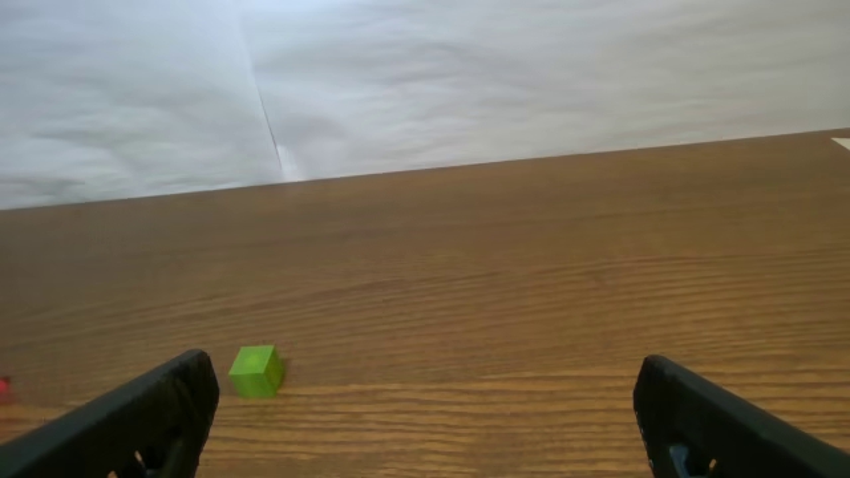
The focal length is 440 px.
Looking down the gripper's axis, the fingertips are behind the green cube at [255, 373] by 155 mm.
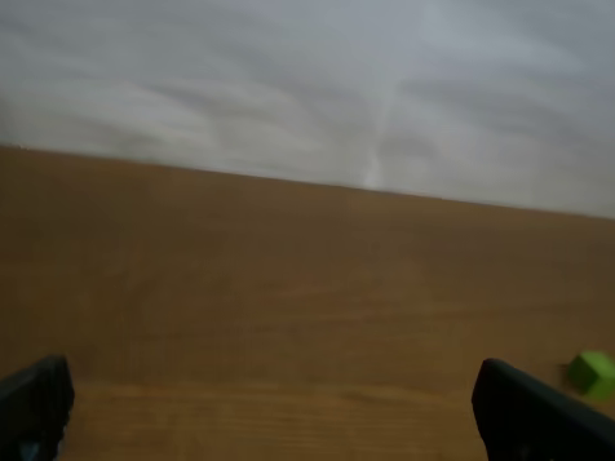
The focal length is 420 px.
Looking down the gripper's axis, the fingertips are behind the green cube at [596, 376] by 205 mm.
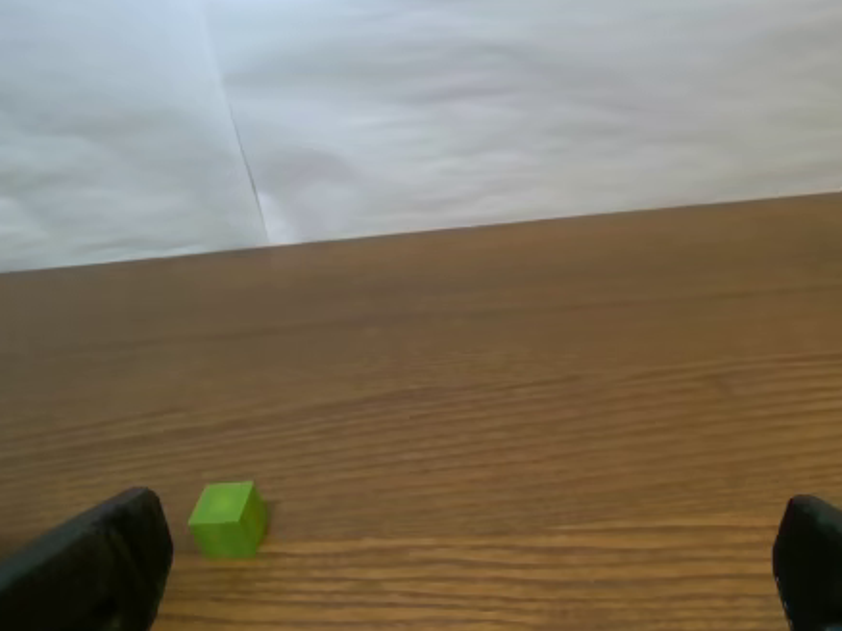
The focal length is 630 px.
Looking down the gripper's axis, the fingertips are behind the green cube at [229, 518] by 157 mm.
